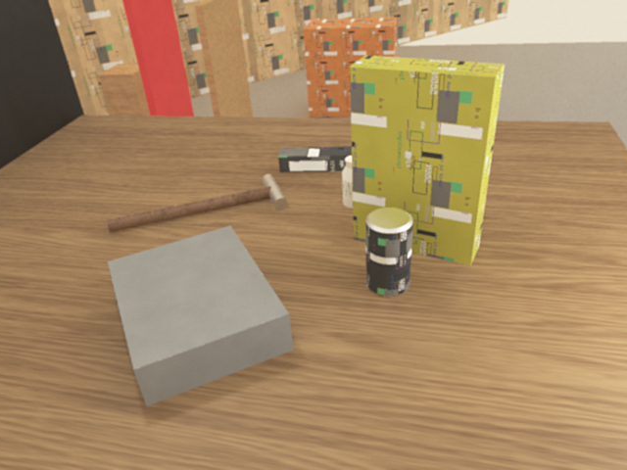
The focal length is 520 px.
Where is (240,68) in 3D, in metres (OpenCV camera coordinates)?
(-0.396, -0.907, 2.831)

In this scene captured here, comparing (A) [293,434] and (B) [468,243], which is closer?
(A) [293,434]

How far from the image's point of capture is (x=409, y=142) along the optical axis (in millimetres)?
774

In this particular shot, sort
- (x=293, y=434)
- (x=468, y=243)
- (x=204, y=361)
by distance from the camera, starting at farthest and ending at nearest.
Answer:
(x=468, y=243), (x=204, y=361), (x=293, y=434)

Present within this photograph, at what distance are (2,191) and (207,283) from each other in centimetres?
72.2

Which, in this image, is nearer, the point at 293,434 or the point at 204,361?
the point at 293,434

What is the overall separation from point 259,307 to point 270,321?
0.03 meters

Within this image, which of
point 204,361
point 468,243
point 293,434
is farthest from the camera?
point 468,243

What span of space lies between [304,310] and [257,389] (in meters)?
0.15

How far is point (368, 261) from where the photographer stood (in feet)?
2.53

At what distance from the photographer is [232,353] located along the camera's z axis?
66.3cm

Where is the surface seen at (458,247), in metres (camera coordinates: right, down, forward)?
(0.228, 0.019, 0.831)

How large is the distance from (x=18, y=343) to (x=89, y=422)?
0.21 metres

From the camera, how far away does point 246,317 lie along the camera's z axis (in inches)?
26.38

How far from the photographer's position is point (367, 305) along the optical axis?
0.78m

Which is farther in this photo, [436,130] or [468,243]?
[468,243]

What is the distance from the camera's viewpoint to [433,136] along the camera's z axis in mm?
752

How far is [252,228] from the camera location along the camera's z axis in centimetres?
97.1

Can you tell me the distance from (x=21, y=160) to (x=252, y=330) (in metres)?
0.98

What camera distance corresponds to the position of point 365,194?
0.86 meters

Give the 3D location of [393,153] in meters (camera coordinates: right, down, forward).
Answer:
(0.121, -0.124, 0.796)

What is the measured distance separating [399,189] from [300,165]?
0.37m

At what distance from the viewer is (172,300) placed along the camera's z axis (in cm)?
70.8
